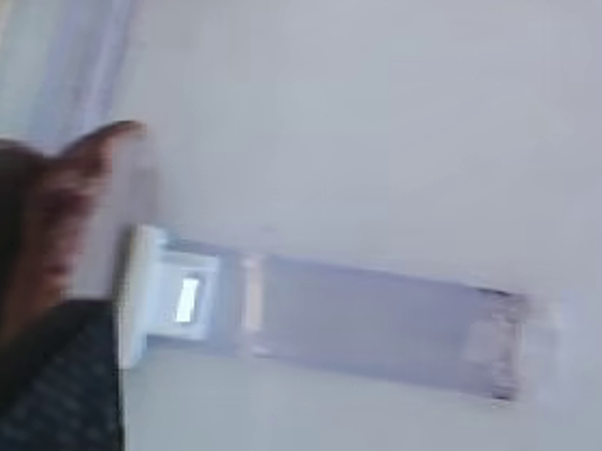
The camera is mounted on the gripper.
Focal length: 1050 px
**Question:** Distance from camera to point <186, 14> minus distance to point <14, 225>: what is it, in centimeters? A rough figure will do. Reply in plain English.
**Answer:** My estimate is 6 cm.

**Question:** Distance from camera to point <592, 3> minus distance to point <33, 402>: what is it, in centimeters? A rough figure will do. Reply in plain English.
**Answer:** My estimate is 25 cm.

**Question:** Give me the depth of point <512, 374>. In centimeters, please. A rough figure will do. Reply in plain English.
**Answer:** Around 34 cm.

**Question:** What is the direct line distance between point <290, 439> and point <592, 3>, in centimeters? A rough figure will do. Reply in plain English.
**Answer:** Around 18 cm, point to point.

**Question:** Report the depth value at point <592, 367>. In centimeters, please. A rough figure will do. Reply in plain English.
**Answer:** Depth: 34 cm.

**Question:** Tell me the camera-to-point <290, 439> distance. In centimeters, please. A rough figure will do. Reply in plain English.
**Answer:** Approximately 34 cm.

